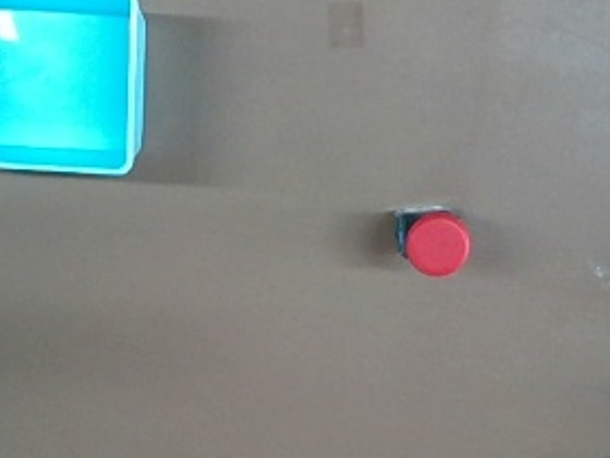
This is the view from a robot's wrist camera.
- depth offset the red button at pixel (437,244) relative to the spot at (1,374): -8.3cm
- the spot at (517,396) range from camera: 59.5cm
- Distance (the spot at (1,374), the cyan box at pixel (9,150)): 15.8cm
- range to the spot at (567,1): 55.7cm
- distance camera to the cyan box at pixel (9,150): 54.4cm
